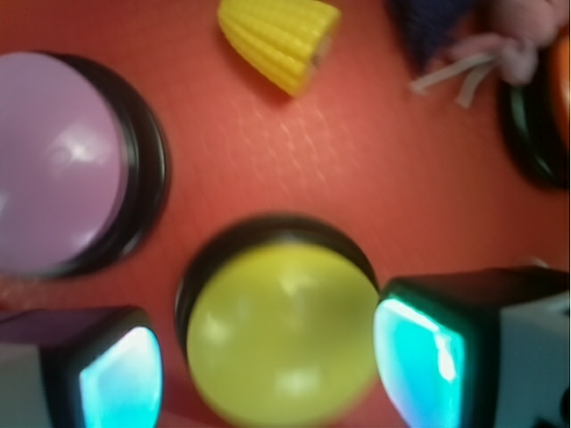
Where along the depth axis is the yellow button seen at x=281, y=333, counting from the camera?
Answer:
approximately 96 mm
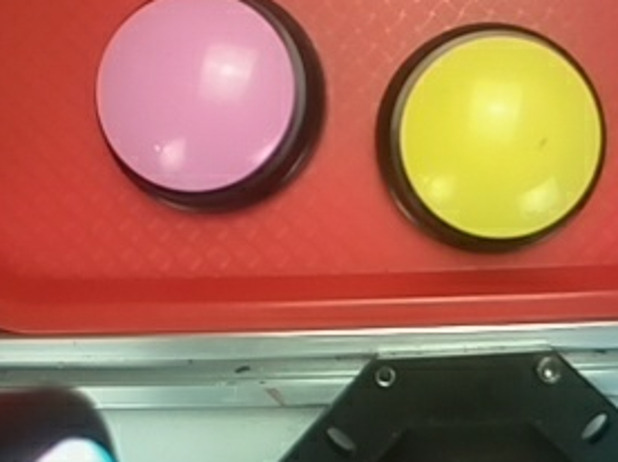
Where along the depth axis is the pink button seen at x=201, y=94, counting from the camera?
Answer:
approximately 256 mm
